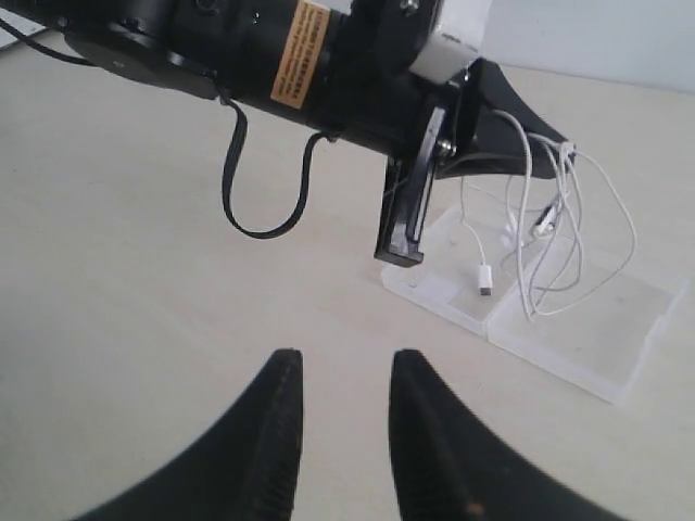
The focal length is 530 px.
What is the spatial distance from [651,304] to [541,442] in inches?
5.29

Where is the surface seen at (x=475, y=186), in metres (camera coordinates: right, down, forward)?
(0.123, -0.051, 0.508)

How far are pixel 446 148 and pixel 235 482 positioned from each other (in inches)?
8.11

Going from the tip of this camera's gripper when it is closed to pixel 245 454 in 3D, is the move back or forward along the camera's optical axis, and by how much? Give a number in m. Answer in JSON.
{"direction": "back", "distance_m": 0.045}

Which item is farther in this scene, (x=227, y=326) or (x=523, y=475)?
(x=227, y=326)

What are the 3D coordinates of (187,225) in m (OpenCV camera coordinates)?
(-0.161, -0.015, 0.544)

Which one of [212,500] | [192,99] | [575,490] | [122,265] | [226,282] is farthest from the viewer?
[192,99]

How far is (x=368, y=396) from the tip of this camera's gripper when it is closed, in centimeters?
25.0

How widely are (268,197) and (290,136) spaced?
11.9cm

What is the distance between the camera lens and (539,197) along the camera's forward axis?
48.0cm

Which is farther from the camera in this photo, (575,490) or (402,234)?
(575,490)

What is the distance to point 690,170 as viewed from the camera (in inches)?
18.52

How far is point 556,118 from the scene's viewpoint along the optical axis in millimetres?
569

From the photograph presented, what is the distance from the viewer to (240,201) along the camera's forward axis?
560 millimetres

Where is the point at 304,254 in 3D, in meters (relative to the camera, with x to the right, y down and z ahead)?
(-0.037, 0.013, 0.478)

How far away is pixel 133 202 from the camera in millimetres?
596

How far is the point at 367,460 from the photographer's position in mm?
326

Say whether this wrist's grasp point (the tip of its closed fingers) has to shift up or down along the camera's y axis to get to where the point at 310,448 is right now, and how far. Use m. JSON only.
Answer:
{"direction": "down", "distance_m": 0.100}

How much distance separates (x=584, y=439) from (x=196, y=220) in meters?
0.398

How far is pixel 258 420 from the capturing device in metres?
0.085

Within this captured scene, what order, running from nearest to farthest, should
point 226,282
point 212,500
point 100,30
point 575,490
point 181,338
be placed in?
point 212,500, point 100,30, point 575,490, point 181,338, point 226,282

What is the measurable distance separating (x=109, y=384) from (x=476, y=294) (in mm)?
286

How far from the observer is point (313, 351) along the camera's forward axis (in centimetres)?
39.6

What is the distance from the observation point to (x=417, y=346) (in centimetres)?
38.1

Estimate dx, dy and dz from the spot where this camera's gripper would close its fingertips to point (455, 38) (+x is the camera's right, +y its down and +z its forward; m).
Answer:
(0.043, -0.110, 0.089)
